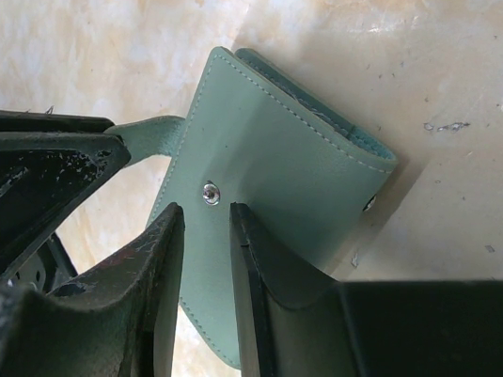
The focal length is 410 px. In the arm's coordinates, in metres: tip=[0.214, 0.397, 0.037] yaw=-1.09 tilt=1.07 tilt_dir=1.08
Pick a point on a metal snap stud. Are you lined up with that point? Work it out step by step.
Metal snap stud: pixel (211, 194)
Spot straight below the gripper: (224, 207)
Gap right in the picture ≈ -0.007 m
Gap up in the picture ≈ 0.004 m
Picture right, in the arm's axes = (cos(yaw), sin(yaw)) = (cos(-1.09), sin(-1.09)) = (0.462, -0.887)
Picture up, in the arm's axes = (-sin(yaw), cos(yaw)) = (0.887, 0.462)
Move = gap right × picture right + gap up × picture up = -0.007 × (0.462, -0.887) + 0.004 × (0.887, 0.462) = (0.000, 0.008) m
Target = tip + move = (0.214, 0.397) + (0.000, 0.008) = (0.214, 0.405) m
Distance to move = √(0.000² + 0.008²) = 0.008 m
Lined up (within 0.02 m)? 0.008 < 0.02, so yes
